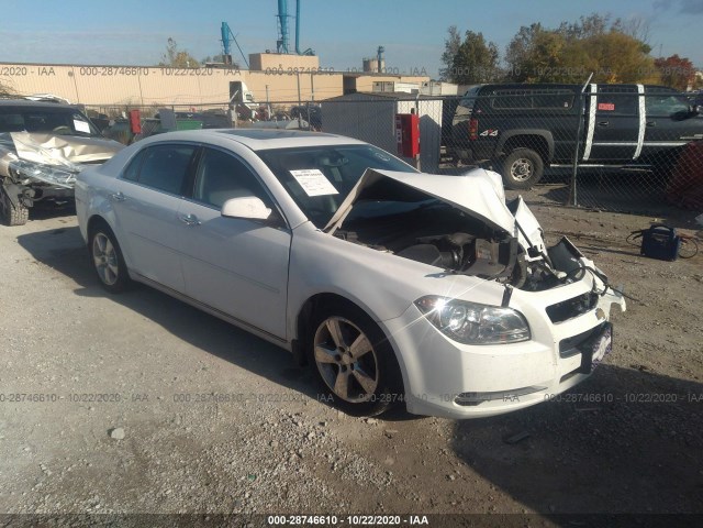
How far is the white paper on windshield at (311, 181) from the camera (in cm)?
390.6
